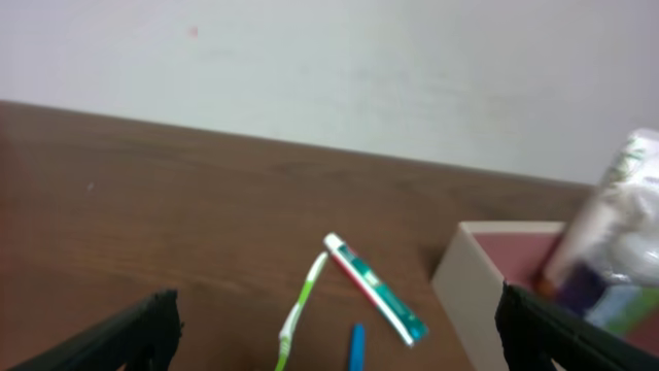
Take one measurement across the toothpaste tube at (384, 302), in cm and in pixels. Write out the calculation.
Actual span ≈ 14.3 cm
Endpoints: (324, 240), (419, 338)
Span in the image = sqrt((419 - 324)^2 + (338 - 240)^2) = 136 px
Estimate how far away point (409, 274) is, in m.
0.392
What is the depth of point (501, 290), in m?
0.272
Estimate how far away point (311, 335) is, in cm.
30.6
